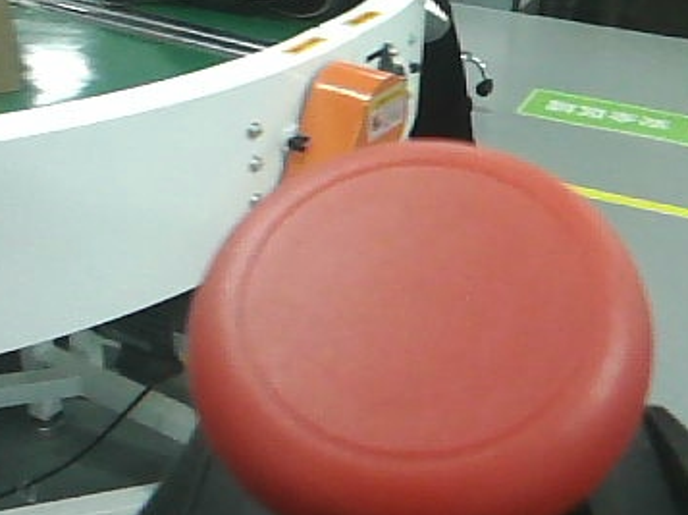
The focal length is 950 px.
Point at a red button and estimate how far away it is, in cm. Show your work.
Location: (421, 326)
Endpoints: (191, 350), (650, 350)
Size in the image = 650 - 191 = 459 px
Physical size ≈ 3.7 cm
Depth = focal length · physical size / size in the image = 950 · 3.7 / 459 = 7.7 cm
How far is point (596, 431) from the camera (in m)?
0.074
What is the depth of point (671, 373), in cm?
197.7
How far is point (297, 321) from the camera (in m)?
0.076
